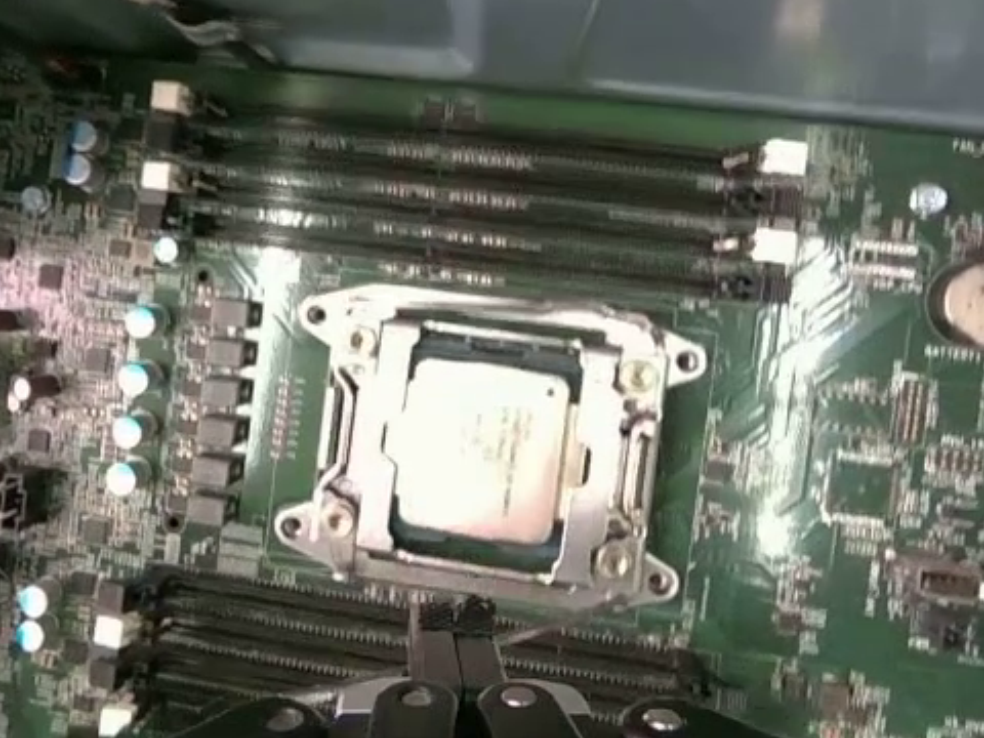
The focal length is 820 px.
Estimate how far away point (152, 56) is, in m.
0.219
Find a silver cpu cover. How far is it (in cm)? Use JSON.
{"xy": [490, 431], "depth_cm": 20.0}
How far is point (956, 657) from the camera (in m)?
0.195
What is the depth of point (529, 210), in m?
0.206
